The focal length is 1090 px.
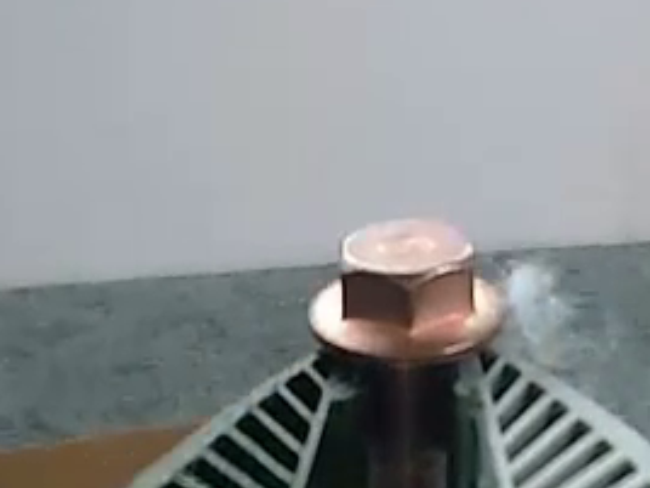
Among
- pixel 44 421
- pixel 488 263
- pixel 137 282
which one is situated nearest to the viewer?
pixel 44 421

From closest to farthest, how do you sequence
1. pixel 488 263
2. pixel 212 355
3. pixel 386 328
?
pixel 386 328 < pixel 212 355 < pixel 488 263

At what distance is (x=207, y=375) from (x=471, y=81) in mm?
205

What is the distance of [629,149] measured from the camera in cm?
62.9

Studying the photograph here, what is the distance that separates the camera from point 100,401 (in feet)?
1.53

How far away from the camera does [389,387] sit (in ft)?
0.40

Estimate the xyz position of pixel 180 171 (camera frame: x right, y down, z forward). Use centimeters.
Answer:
(-6.9, -3.5, 53.7)

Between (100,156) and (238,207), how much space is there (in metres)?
0.07

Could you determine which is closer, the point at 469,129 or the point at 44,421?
the point at 44,421

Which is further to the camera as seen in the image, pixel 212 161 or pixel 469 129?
pixel 469 129

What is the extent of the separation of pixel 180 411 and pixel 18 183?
0.13 m

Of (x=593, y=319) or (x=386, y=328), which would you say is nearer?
(x=386, y=328)

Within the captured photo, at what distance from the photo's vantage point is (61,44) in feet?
1.59

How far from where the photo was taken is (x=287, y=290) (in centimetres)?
56.2

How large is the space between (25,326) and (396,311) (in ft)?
1.34

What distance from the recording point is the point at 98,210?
0.53 m

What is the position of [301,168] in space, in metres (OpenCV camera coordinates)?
(-0.012, -0.038, 0.560)

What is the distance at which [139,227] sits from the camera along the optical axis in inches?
21.46

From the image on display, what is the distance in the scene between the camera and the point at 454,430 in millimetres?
122

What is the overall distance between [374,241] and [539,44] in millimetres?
467

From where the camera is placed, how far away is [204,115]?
1.724 ft

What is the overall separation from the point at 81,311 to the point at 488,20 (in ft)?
0.80

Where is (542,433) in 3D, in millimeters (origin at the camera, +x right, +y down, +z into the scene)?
(22, 19, 108)
